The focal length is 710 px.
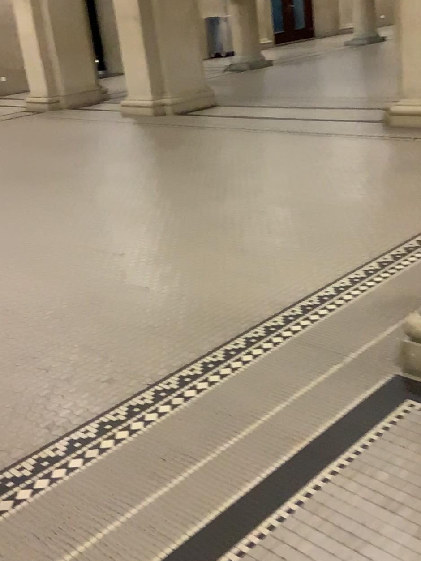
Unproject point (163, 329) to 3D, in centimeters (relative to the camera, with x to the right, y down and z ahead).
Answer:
(-21, 22, 318)

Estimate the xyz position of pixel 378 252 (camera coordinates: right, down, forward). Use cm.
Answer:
(89, -15, 373)

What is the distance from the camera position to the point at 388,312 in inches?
122

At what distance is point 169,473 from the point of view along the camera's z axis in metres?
2.21

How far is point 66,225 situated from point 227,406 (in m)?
2.65

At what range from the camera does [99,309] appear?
3.47 meters

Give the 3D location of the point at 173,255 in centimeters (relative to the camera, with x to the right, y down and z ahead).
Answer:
(-21, -14, 405)

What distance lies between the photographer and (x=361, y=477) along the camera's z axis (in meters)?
2.09

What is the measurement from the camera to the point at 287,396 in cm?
255

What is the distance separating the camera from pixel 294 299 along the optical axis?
3.32m

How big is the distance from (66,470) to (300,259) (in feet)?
6.21

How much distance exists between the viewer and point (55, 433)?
2.49 metres

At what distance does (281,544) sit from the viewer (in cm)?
188

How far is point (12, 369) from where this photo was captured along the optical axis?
2984 mm
